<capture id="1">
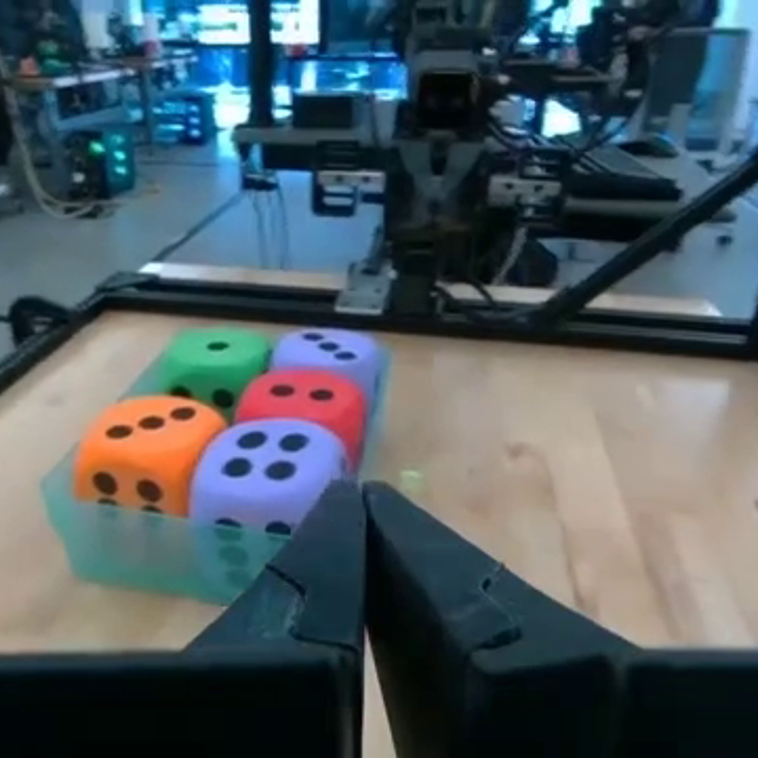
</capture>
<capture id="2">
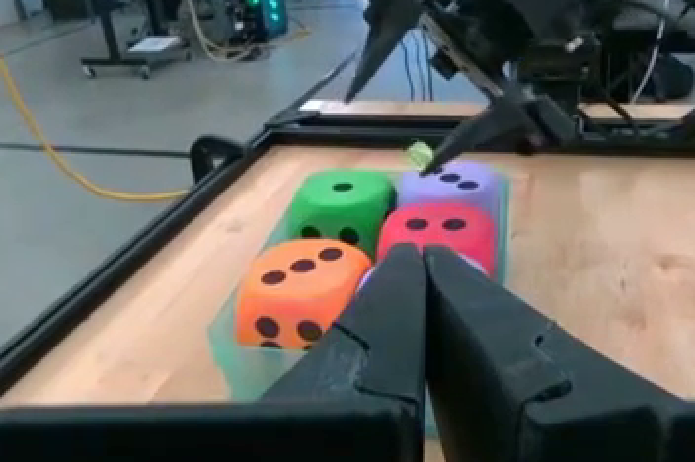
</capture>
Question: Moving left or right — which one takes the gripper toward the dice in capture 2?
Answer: right

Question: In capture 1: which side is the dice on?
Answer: left

